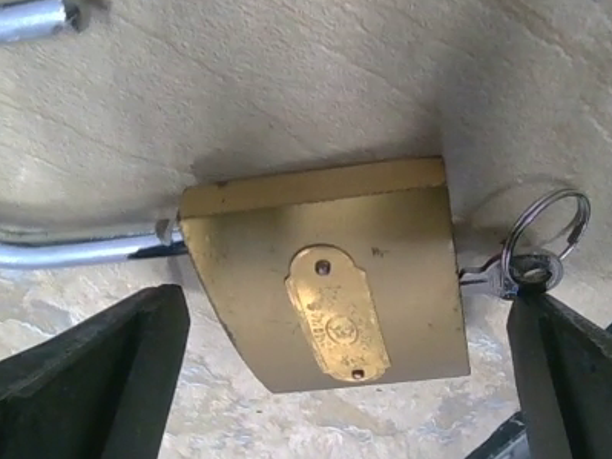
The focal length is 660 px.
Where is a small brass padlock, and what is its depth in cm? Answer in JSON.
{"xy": [324, 257], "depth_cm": 12.8}
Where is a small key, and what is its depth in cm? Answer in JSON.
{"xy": [536, 266], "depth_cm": 15.0}
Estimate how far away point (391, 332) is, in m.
0.15
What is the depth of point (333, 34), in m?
0.11
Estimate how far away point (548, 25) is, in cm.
10.8
